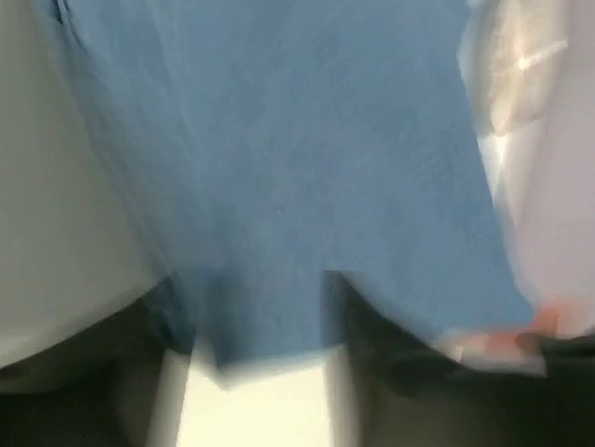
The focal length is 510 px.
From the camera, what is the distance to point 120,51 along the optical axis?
0.159m

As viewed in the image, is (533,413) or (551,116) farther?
(551,116)

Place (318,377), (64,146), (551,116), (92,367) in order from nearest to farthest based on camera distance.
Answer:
(92,367) → (64,146) → (318,377) → (551,116)

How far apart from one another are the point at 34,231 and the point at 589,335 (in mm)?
490

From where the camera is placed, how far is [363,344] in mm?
100

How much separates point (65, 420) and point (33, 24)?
149 mm

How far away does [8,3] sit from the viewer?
0.160 meters

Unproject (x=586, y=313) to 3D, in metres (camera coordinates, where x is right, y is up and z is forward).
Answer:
(0.430, -0.134, 0.773)

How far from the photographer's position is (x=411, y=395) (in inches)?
2.57

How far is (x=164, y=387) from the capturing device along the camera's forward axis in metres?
0.127

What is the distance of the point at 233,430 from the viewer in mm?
308

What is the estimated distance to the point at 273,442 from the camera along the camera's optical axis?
13.73 inches

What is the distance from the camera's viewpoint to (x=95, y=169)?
7.80 inches

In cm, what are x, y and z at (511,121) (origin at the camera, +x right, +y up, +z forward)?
(26.3, 12.6, 63.8)

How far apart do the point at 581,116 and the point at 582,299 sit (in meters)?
0.292

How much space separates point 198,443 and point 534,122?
65.1 centimetres

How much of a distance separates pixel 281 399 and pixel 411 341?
271mm

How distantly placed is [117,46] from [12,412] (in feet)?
0.431

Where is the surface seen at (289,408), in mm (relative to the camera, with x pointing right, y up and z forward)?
(-6, -129, 355)

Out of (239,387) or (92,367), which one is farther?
(239,387)

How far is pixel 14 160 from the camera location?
17.2 cm

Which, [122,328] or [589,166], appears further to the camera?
[589,166]

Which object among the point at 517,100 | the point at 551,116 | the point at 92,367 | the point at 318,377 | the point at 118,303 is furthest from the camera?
the point at 551,116
